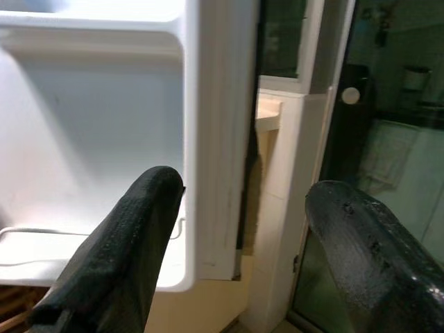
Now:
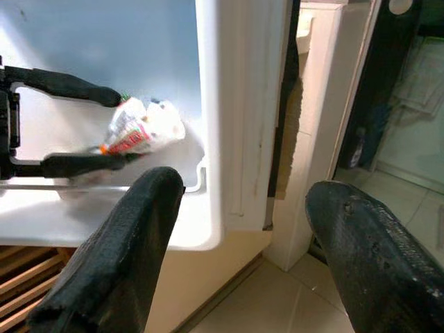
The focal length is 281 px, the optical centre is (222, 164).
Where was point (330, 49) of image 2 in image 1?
[297, 127]
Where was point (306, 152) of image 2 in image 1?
[280, 215]
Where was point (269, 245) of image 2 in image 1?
[245, 311]
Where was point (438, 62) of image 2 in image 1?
[392, 141]
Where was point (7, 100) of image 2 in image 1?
moved
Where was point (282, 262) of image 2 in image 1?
[259, 330]
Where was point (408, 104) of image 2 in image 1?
[373, 175]
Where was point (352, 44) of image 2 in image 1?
[316, 123]
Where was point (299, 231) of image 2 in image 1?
[275, 295]
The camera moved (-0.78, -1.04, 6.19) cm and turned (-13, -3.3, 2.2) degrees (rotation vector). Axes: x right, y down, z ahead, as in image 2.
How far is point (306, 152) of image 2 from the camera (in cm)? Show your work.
Same point in image 1: (280, 215)
Lens distortion: small
With the camera's turn undone = (280, 215) rotated by (13, 3.3, -2.2) degrees = (297, 148)
Disparity in x = 297 − 306 = -9 px, too small to triangulate
Depth by eye ≈ 73.3 cm
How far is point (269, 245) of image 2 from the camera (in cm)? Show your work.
Same point in image 1: (245, 311)
Lens distortion: small
With the camera's turn undone = (245, 311) rotated by (13, 3.3, -2.2) degrees = (263, 237)
Disparity in y = 237 − 245 = -8 px, too small to triangulate
Depth by eye ≈ 92.6 cm
